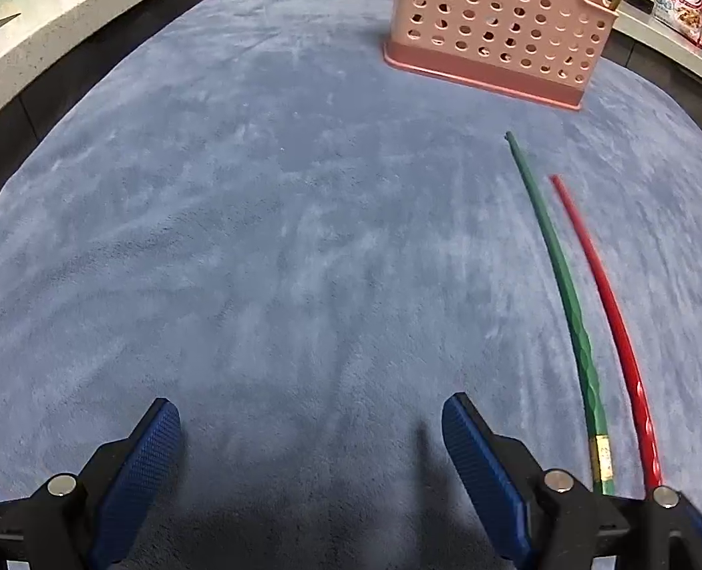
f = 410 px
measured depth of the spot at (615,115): 32.6 cm
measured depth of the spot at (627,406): 15.4 cm
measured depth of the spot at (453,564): 11.4 cm
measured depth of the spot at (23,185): 18.8 cm
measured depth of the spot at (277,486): 12.3 cm
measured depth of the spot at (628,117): 33.2 cm
